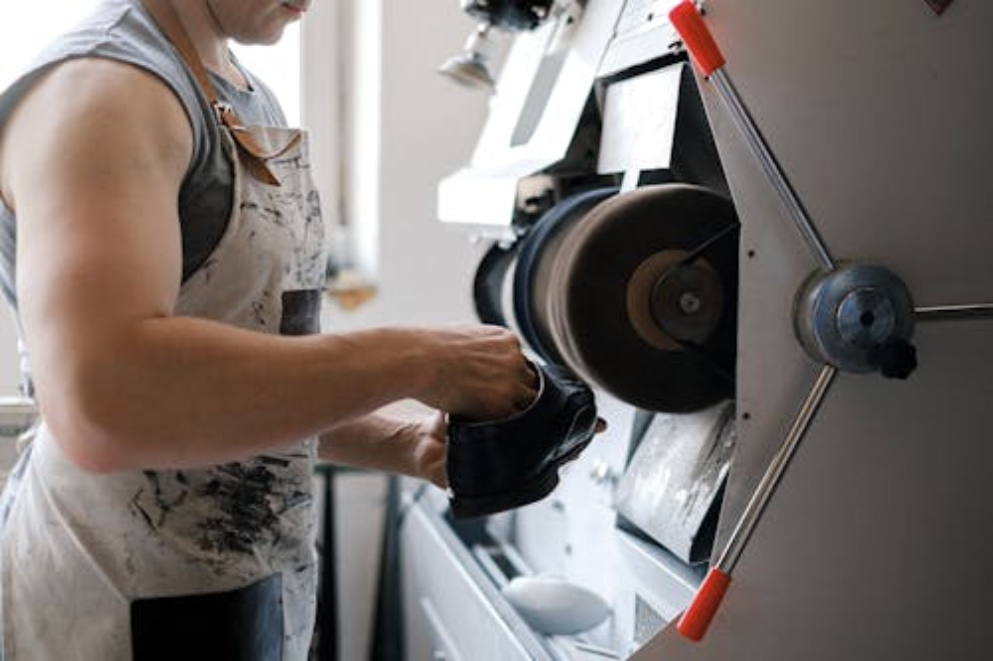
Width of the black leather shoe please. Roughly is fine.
0.1 m
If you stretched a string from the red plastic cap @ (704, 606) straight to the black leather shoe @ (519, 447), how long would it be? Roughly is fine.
0.2 m
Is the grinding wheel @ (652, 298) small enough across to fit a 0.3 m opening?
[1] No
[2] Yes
[2]
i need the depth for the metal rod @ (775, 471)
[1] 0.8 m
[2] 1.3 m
[2]
